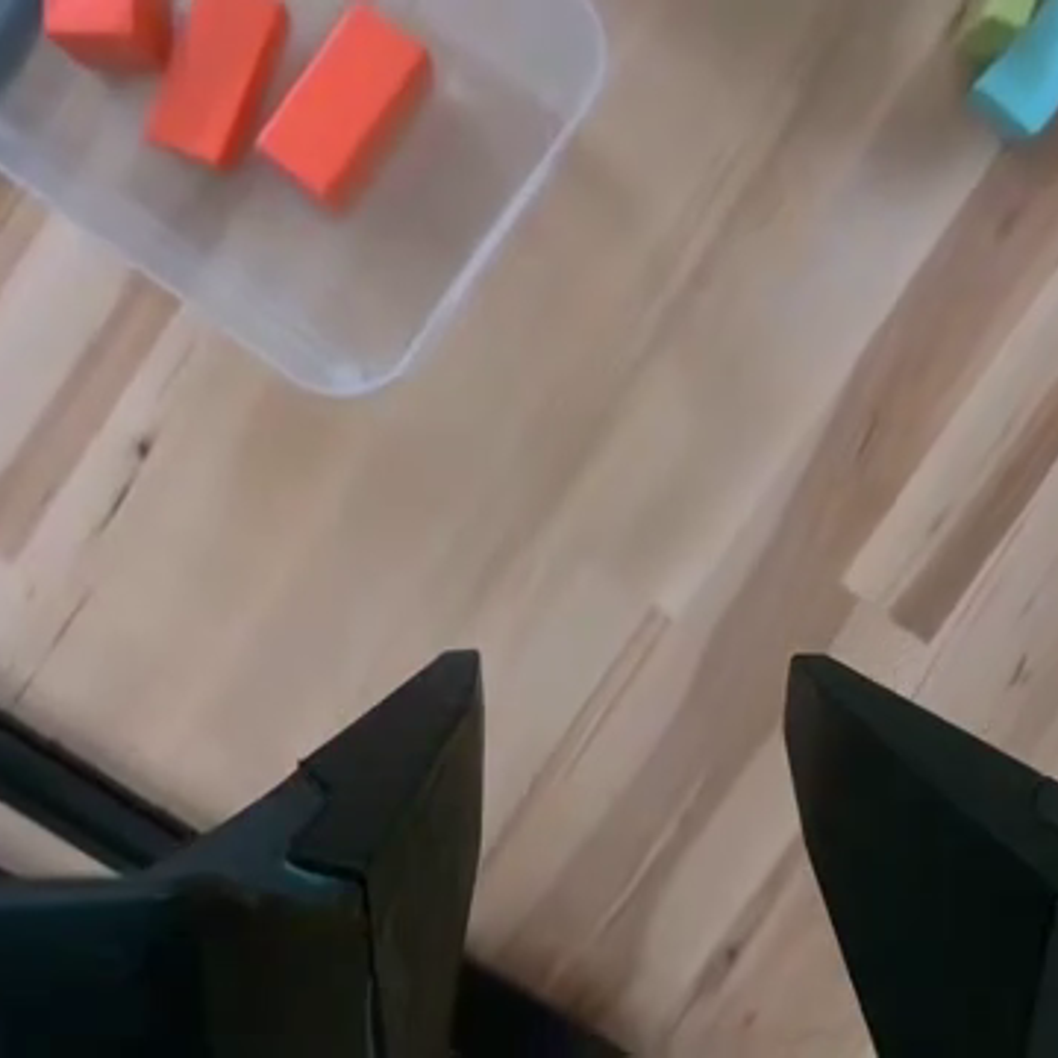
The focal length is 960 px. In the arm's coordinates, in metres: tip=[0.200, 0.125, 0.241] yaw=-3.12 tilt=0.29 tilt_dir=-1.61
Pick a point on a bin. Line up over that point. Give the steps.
Bin: at (480, 221)
Spot straight below the gripper: (591, 547)
Error right in the image ≈ -0.041 m
Error up in the image ≈ 0.121 m
Image right, in the arm's axes = (cos(yaw), sin(yaw)) = (cos(-3.12), sin(-3.12)) = (-1.000, -0.022)
Image up, in the arm's axes = (-sin(yaw), cos(yaw)) = (0.022, -1.000)
Move = error right × image right + error up × image up = -0.041 × (-1.000, -0.022) + 0.121 × (0.022, -1.000) = (0.044, -0.120) m
Target = tip + move = (0.200, 0.125) + (0.044, -0.120) = (0.244, 0.005) m
Length of the move = √(0.044² + (-0.120)²) = 0.128 m
Lined up already (within 0.02 m)? 0.128 ≥ 0.02, so no
